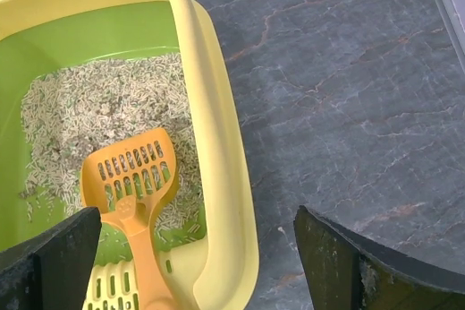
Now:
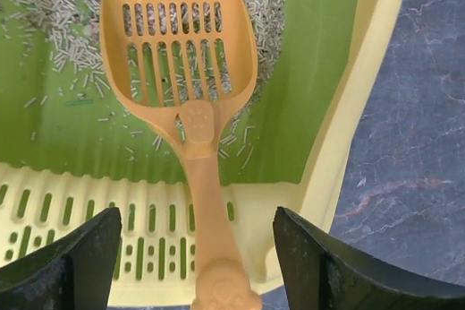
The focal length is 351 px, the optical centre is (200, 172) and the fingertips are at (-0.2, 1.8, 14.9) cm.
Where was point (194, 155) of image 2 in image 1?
[133, 232]
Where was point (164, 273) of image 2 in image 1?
out of view
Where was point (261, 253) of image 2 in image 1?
[191, 290]
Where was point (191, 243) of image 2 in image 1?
[139, 295]
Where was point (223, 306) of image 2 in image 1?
out of view
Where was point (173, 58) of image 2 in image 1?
[135, 184]
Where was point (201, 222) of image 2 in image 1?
[140, 275]
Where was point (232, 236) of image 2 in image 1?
[167, 282]
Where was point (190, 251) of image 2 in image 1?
[139, 301]
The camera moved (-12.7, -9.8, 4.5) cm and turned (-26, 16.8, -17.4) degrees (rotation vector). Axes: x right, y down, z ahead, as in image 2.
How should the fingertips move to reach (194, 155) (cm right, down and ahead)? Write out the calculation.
Match in image 1: (133, 232)
Lens distortion: small
Corrected for the turn = (133, 232) rotated by (26, -16.8, 17.4) degrees = (19, 23)
Parallax in x = 19 - 194 = -175 px
Pixels from centre = 19 - 200 = -181 px
Depth = (focal length × move right - pixels from centre × move ahead) / parallax = (351 × (-12.7) - (-181) × 4.5) / (-175) = (-4457.7 - (-814.5)) / (-175) = -3643.2 / (-175) = 20.8 cm
Right of the camera = (x - centre x) × depth / focal length = (194 - 200) × 20.8 / 351 = -0.4 cm
Down from the camera = (y - centre y) × depth / focal length = (155 - 172) × 20.8 / 351 = -1.0 cm
Offset = (right, down, depth) - fingertips = (-0.4, -1.0, 20.8) - (-0.2, 1.8, 14.9) = (-0.2, -2.8, 5.9) cm
Between the fingers? no
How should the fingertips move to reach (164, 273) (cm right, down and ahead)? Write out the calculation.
Match in image 1: out of view, so can't triangulate
Depth by eye ≈ 20.8 cm
Right of the camera = (x - centre x) × depth / focal length = (164 - 200) × 20.8 / 351 = -2.1 cm
Down from the camera = (y - centre y) × depth / focal length = (273 - 172) × 20.8 / 351 = 6.0 cm
Offset = (right, down, depth) - fingertips = (-2.1, 6.0, 20.8) - (-0.2, 1.8, 14.9) = (-1.9, 4.2, 5.9) cm
Between the fingers? no
